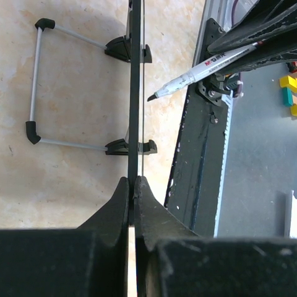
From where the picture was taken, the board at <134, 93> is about 16.2 cm away.
